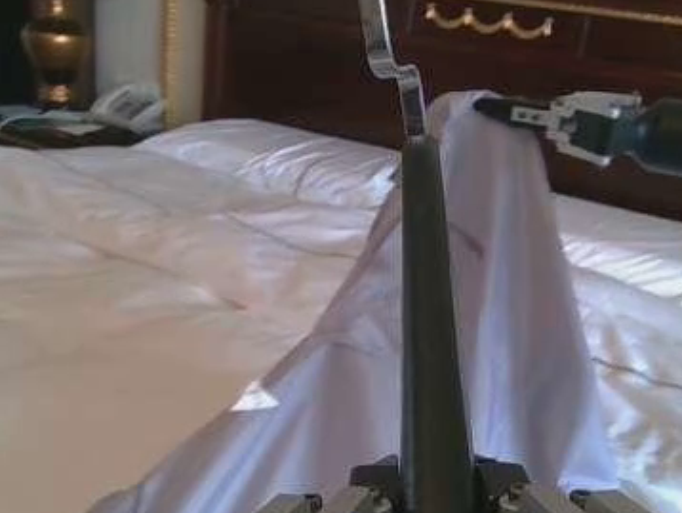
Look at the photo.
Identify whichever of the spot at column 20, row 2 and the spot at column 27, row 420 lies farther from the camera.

the spot at column 20, row 2

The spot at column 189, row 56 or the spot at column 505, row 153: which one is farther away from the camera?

the spot at column 189, row 56

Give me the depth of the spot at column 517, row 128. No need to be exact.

0.55m

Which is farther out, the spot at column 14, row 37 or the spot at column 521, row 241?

the spot at column 14, row 37

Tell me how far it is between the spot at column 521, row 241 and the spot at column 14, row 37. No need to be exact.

3.72m

